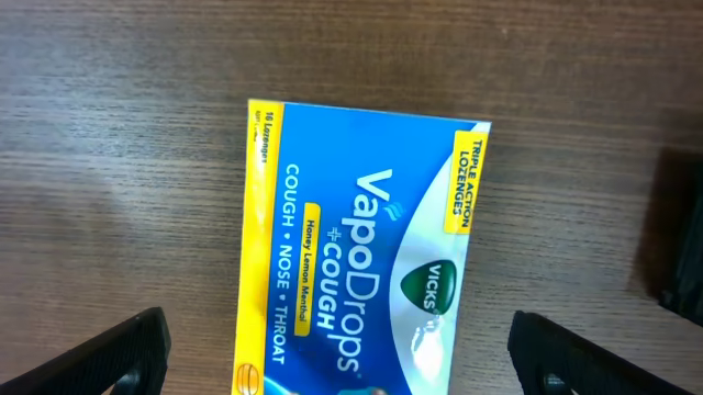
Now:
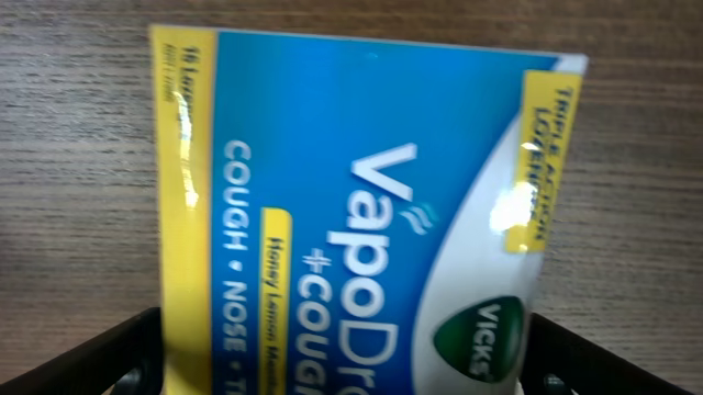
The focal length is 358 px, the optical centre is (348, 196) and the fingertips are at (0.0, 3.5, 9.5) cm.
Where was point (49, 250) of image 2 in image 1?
[155, 231]
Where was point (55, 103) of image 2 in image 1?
[169, 135]
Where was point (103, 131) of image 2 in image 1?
[198, 153]
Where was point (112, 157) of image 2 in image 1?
[202, 170]
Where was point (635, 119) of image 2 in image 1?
[545, 156]
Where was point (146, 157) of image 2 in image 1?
[224, 171]
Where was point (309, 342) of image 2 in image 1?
[327, 284]
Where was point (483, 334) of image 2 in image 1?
[431, 282]
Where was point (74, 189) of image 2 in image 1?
[175, 190]
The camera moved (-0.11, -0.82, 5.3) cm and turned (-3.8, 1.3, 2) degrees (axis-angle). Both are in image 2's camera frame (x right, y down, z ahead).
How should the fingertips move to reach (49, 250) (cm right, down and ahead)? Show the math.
In image 1: (155, 231)
Lens distortion: small
Corrected for the turn = (155, 231) rotated by (3.8, -1.3, -2) degrees = (146, 214)
Shift in x = 146 - 49 = 97 px
Pixels from centre = 146 - 348 = -202 px
Depth = (focal length · move right - pixels from centre · move ahead) / shift = (358 · (-0.11) - (-202) · 5.3) / 97 = (-39.38 - (-1070.6)) / 97 = 1031.22 / 97 = 10.6 cm
Right of the camera = (x - centre x) · depth / focal length = (49 - 348) · 10.6 / 358 = -8.9 cm
Down from the camera = (y - centre y) · depth / focal length = (250 - 196) · 10.6 / 358 = 1.6 cm
From the fingertips = (right, down, depth) - fingertips = (-8.9, 1.6, 10.6) - (0.0, 3.5, 9.5) = (-8.9, -1.9, 1.1) cm
Between the fingers? no
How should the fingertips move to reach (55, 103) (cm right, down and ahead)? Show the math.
In image 1: (169, 135)
Lens distortion: small
Corrected for the turn = (169, 135) rotated by (3.8, -1.3, -2) degrees = (154, 116)
Shift in x = 154 - 55 = 99 px
Pixels from centre = 154 - 348 = -194 px
Depth = (focal length · move right - pixels from centre · move ahead) / shift = (358 · (-0.11) - (-194) · 5.3) / 99 = (-39.38 - (-1028.2)) / 99 = 988.82 / 99 = 10.0 cm
Right of the camera = (x - centre x) · depth / focal length = (55 - 348) · 10.0 / 358 = -8.2 cm
Down from the camera = (y - centre y) · depth / focal length = (103 - 196) · 10.0 / 358 = -2.6 cm
From the fingertips = (right, down, depth) - fingertips = (-8.2, -2.6, 10.0) - (0.0, 3.5, 9.5) = (-8.2, -6.1, 0.5) cm
Between the fingers? no
